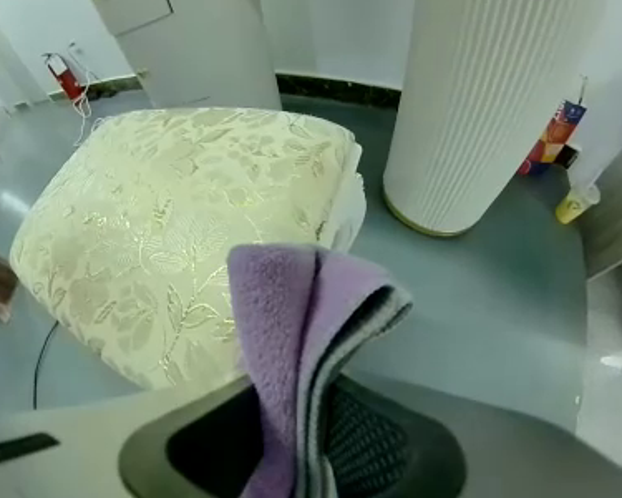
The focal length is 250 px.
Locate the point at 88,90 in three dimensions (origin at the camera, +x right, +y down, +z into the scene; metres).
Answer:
(-1.646, -1.189, 1.275)

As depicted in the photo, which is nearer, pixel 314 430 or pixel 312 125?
pixel 314 430

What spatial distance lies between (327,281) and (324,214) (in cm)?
7.9

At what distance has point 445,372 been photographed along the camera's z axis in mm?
470

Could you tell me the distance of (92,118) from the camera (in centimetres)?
115.0

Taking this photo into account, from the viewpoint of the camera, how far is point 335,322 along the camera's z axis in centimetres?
9.0

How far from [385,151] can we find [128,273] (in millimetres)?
783

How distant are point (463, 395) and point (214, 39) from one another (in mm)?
941

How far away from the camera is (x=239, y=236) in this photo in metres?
0.145

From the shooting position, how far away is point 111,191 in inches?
6.86

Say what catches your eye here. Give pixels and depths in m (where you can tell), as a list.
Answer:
- white ribbed column (505, 27)
- floor (505, 296): 0.526 m
- purple cloth (292, 362): 0.089 m

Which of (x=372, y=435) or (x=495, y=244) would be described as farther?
(x=495, y=244)

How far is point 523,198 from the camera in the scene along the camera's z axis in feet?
2.107

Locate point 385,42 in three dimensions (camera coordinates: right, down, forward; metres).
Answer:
(0.246, -0.650, 0.646)

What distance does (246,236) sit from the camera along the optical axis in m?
0.145

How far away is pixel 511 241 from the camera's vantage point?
0.586 meters

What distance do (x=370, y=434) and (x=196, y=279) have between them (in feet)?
0.375

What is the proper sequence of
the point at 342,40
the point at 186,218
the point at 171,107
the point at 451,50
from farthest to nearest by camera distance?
1. the point at 342,40
2. the point at 171,107
3. the point at 451,50
4. the point at 186,218
